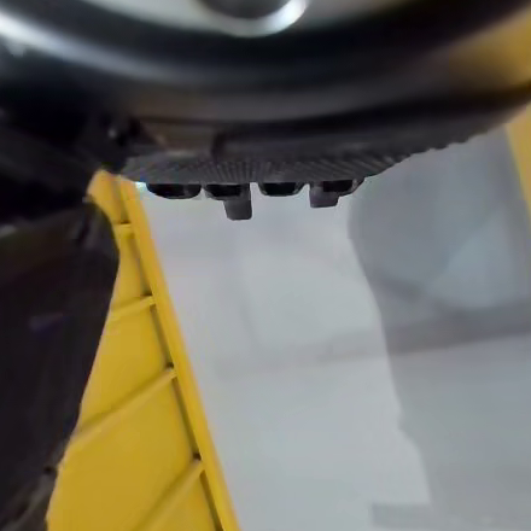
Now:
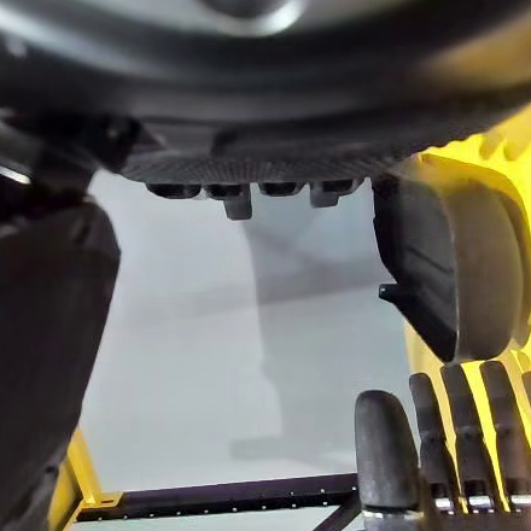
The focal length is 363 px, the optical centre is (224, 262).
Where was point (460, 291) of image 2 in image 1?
out of view
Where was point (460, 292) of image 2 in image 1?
out of view
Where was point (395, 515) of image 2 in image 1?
out of view
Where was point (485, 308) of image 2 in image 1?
out of view
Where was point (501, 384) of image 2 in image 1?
out of view
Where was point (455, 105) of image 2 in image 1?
on the gripper
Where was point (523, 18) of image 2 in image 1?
on the gripper
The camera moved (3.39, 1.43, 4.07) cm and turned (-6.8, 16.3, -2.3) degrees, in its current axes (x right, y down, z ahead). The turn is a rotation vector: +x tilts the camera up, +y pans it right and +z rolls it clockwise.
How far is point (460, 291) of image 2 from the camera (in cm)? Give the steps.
Same point in image 1: out of view, so can't triangulate
Depth ≈ 18.8 cm
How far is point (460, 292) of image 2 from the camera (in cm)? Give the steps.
Same point in image 1: out of view, so can't triangulate
Depth ≈ 18.8 cm
